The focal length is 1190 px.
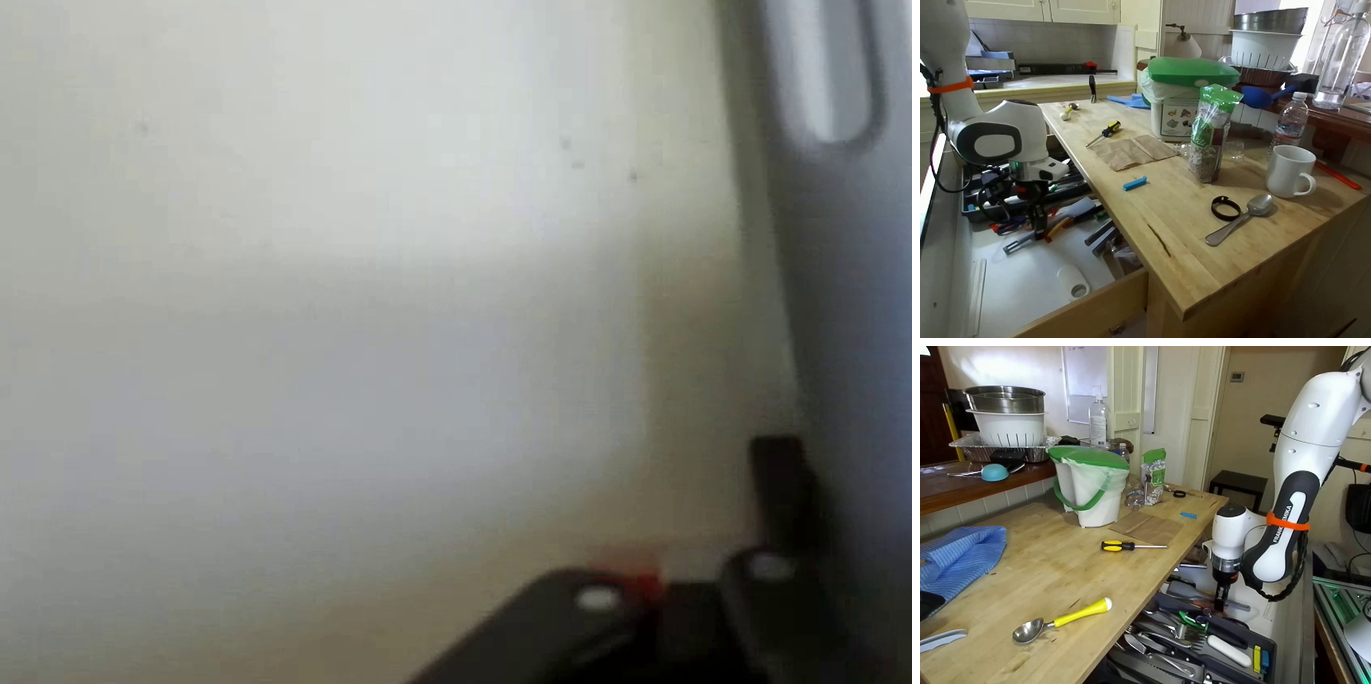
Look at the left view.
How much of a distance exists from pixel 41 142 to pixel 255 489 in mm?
57

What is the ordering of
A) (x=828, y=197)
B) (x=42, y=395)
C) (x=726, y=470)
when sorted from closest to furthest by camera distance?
(x=828, y=197) → (x=726, y=470) → (x=42, y=395)

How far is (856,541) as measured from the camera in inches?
5.54

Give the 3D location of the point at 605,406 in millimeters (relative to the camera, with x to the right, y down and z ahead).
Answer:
(21, 9, 169)

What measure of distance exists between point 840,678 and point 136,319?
123 mm

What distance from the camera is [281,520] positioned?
0.612ft

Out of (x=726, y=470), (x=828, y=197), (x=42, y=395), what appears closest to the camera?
(x=828, y=197)

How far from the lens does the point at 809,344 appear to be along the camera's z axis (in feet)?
0.465

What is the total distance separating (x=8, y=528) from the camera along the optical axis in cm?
19.9

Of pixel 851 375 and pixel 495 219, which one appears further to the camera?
pixel 495 219

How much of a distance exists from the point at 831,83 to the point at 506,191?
4.7cm

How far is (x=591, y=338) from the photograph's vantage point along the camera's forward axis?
0.167 meters

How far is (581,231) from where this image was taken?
0.539 feet

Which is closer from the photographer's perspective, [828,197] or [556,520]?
[828,197]

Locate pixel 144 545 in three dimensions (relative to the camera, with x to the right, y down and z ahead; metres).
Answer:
(-0.047, 0.032, 0.194)

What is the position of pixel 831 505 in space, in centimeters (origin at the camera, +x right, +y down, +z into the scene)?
(4.6, 2.0, 14.2)

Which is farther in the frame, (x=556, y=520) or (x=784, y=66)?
(x=556, y=520)

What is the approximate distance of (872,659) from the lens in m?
0.097

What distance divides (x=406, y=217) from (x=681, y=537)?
60mm

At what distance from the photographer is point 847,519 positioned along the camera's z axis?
0.141 metres

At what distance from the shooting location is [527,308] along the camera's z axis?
0.554ft

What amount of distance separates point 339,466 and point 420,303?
0.093 feet
